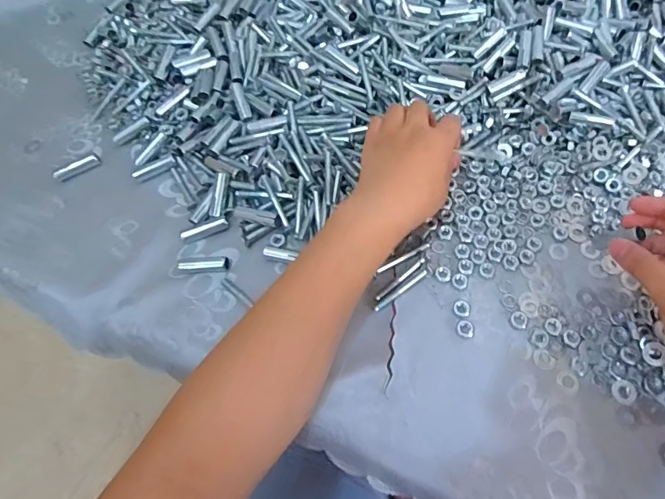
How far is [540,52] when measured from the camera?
0.392m

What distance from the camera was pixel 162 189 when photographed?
0.436m

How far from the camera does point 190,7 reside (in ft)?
1.699

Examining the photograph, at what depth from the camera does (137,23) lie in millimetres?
522

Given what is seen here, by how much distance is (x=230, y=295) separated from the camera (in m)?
0.383

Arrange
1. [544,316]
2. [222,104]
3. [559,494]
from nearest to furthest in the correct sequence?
[559,494]
[544,316]
[222,104]

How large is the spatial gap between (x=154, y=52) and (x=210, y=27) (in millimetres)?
64

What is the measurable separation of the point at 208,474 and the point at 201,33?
41.8 centimetres

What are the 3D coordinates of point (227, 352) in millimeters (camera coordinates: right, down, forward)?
(-66, 66, 312)

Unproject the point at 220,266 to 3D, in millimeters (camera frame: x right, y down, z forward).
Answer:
(-89, 13, 387)

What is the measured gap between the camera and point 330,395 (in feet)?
1.082

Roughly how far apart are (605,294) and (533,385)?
0.098 meters

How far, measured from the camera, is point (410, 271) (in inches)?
14.27

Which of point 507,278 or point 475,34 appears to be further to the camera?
point 475,34

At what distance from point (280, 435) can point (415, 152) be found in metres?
0.217

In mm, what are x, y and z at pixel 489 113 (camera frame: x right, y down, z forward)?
(154, -133, 409)

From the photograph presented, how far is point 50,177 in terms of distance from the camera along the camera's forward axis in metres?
0.453

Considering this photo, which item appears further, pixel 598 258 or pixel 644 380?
pixel 598 258

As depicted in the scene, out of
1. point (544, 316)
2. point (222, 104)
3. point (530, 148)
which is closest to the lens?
point (544, 316)

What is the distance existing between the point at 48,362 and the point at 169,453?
1.126 metres

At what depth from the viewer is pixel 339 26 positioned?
0.455 m

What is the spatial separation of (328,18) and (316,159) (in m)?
0.176
